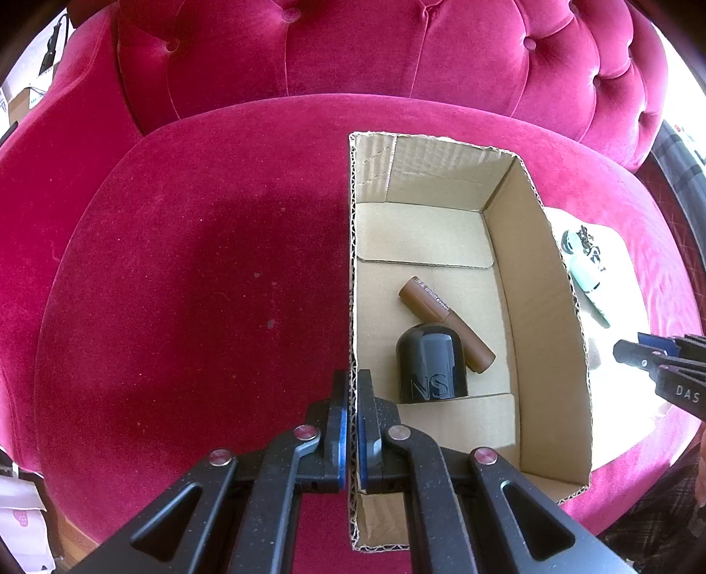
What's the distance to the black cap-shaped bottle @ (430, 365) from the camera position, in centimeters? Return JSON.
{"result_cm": 13.1}

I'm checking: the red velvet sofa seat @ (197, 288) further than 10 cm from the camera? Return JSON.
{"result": true}

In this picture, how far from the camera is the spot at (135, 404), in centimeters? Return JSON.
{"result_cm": 14.0}

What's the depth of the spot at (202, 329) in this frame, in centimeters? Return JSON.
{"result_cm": 16.9}

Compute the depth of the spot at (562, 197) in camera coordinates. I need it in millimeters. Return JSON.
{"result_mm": 246}

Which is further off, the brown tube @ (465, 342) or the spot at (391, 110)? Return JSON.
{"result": "spot at (391, 110)"}

